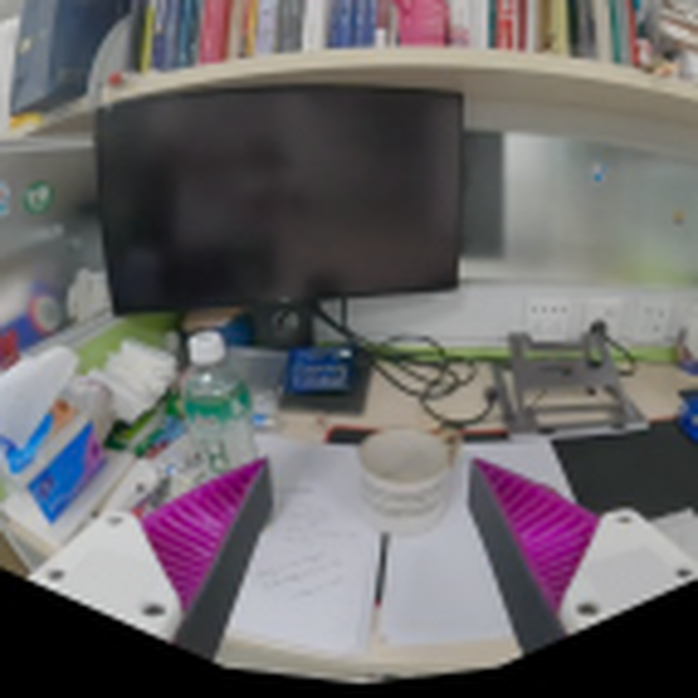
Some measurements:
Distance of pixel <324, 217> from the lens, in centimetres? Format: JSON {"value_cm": 59.8}
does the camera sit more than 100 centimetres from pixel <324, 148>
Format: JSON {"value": false}
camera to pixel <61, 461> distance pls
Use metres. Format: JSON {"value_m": 0.392}
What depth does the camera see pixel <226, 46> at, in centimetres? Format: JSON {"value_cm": 46.8}
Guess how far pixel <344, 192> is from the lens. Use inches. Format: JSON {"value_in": 23.1}
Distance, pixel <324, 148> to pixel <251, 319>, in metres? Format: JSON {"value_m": 0.339}
